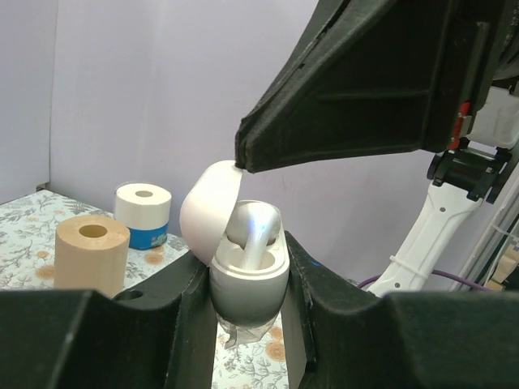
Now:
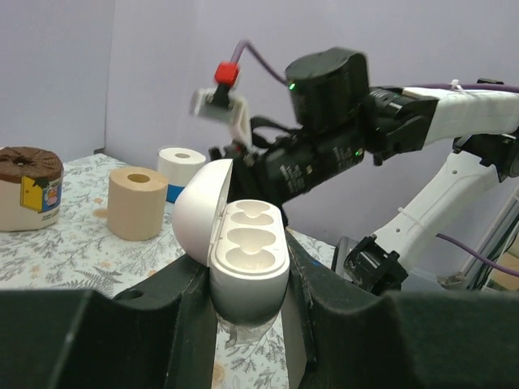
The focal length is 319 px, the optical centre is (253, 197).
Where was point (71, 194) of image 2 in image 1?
[7, 249]
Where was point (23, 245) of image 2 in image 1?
out of view
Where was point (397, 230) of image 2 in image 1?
[397, 285]
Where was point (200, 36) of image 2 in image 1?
[160, 59]
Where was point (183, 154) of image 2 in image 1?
[145, 191]
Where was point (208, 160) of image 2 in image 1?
[173, 194]
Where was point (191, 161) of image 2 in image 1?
[155, 201]
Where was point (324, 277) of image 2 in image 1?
on the gripper
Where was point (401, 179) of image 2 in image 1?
[382, 210]
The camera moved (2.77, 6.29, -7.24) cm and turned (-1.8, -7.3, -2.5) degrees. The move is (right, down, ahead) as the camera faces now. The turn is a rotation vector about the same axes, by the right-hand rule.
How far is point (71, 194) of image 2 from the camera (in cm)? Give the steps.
Same point in image 1: (7, 249)
Lens distortion: small
Without the rotation = (7, 249) rotated by (1.8, 7.3, 2.5) degrees = (65, 226)
Disparity in y = 226 - 194 = 32 px
Pixels from centre = 226 - 197 = 29 px
Depth = (focal length · move down - pixels from centre · move ahead) / disparity = (319 · 6.29 - 29 · (-7.24)) / 32 = (2006.51 - (-209.96)) / 32 = 2216.47 / 32 = 69.3 cm
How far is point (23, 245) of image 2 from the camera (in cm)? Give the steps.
Same point in image 1: out of view, so can't triangulate
Estimated depth ≈ 51.1 cm
